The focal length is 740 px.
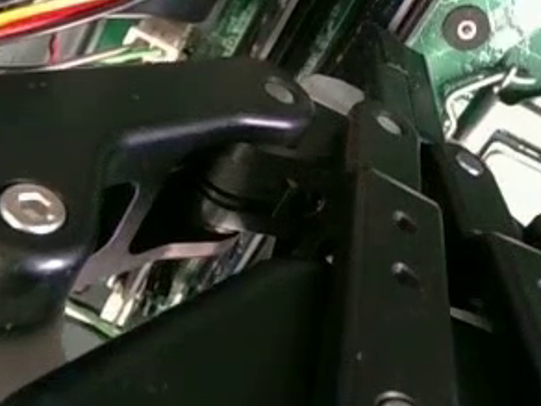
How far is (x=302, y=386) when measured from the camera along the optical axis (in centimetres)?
7.6

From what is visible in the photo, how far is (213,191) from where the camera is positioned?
115 millimetres

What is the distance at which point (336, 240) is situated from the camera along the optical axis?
9.3 centimetres

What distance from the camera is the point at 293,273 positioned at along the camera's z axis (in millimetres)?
89

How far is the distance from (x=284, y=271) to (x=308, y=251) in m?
0.013

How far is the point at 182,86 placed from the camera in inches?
4.19

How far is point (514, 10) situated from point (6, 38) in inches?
4.61

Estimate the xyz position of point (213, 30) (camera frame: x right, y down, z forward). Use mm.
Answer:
(-14, -44, 183)

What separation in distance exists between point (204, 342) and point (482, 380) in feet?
0.110

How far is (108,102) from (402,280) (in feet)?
0.143

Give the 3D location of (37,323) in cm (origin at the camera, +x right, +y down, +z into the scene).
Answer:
(-2.4, 1.2, 7.9)

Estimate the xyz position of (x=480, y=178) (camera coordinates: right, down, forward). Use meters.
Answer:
(0.037, -0.004, 0.125)

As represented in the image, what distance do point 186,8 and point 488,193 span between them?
7.1cm

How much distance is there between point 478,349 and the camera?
3.57 inches

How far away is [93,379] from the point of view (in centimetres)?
6.8

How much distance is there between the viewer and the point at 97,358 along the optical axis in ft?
0.231

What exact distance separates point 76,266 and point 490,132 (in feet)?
0.456

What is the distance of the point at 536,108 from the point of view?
7.31 inches
